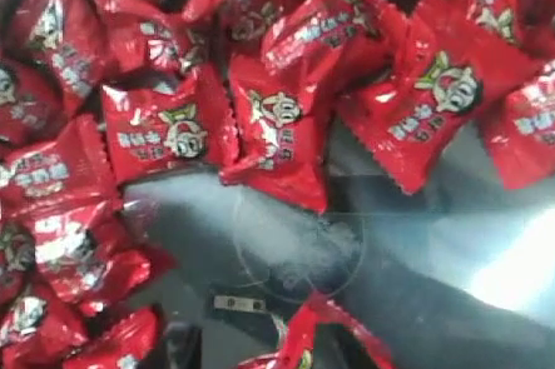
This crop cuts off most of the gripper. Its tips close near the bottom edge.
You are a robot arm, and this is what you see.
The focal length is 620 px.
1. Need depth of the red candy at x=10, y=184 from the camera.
177 millimetres
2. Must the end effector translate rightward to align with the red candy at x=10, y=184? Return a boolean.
False
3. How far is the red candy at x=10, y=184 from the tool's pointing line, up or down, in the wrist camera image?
15 millimetres up
